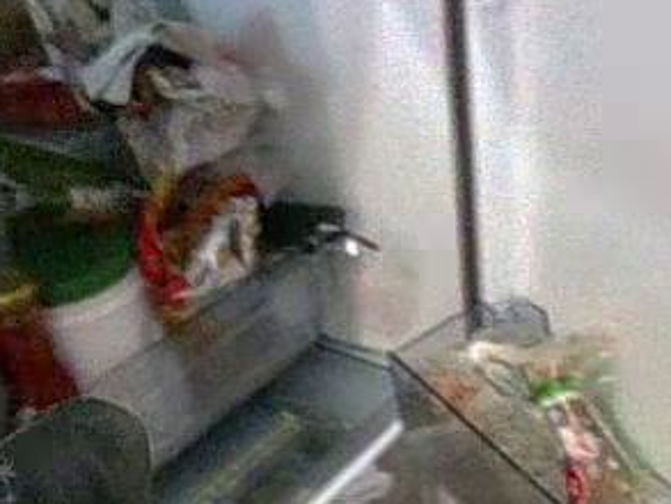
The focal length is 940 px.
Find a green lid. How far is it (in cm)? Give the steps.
Pixel: (74, 260)
Endpoints: (17, 257), (131, 257)
Apparent span = 131 - 17 = 114 px
Actual span: about 7.7 cm
Distance = focal length * actual span / apparent span = 940 * 7.7 / 114 = 63.5 cm
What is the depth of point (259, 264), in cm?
75.0
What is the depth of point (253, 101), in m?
0.708
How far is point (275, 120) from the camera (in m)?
0.749
